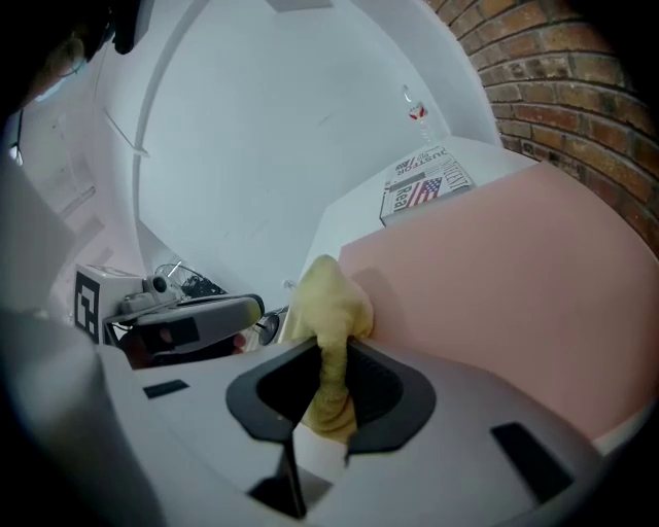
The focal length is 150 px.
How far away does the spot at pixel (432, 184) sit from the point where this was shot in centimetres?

23.5 centimetres

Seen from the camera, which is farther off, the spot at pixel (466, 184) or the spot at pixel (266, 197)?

the spot at pixel (266, 197)

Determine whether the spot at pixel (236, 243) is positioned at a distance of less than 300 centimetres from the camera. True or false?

true

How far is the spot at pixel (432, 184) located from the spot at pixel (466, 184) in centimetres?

6.5 centimetres

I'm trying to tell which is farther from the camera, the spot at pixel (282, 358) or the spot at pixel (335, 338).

the spot at pixel (335, 338)

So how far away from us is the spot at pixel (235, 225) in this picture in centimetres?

102.3 centimetres

